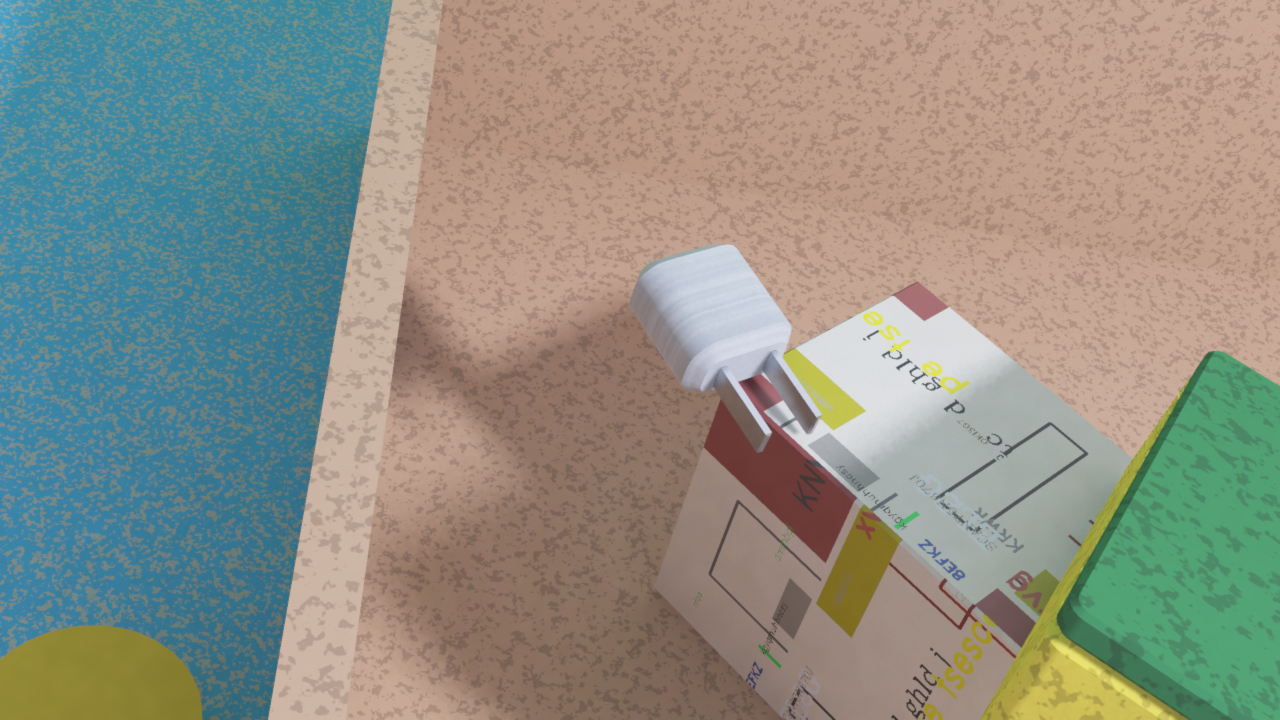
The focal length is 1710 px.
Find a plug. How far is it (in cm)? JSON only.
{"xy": [720, 332], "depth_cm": 34.8}
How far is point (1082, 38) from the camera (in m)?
0.489
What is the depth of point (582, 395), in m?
0.452
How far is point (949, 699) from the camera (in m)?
0.346
